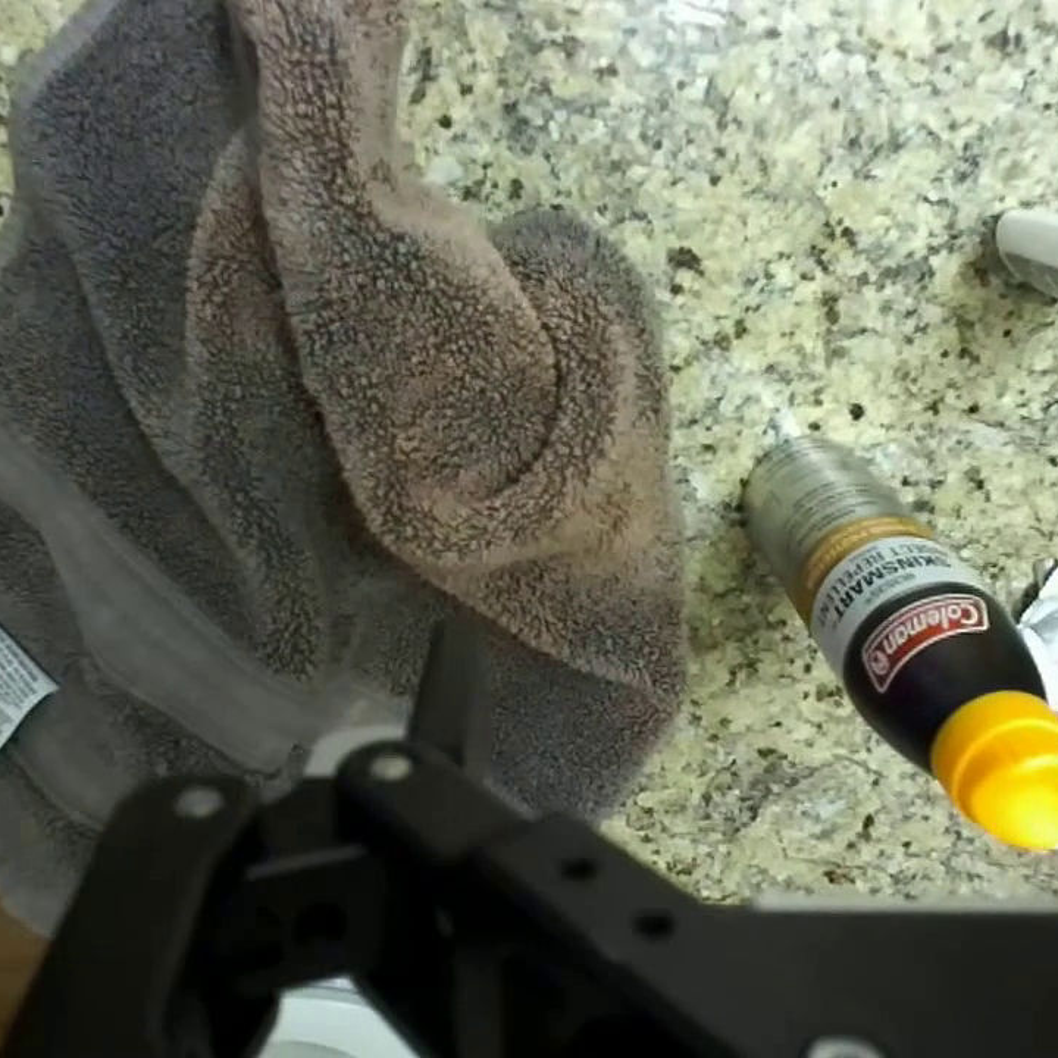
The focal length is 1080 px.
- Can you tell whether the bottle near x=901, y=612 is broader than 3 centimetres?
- yes
